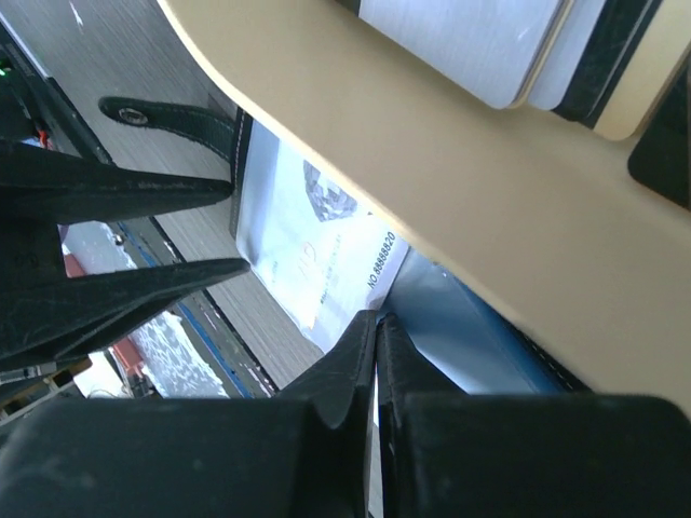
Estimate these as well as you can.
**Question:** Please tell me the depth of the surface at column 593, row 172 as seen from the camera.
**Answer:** 2.7 in

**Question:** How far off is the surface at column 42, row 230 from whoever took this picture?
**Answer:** 7.6 in

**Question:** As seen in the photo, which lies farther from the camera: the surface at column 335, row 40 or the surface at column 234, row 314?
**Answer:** The surface at column 234, row 314

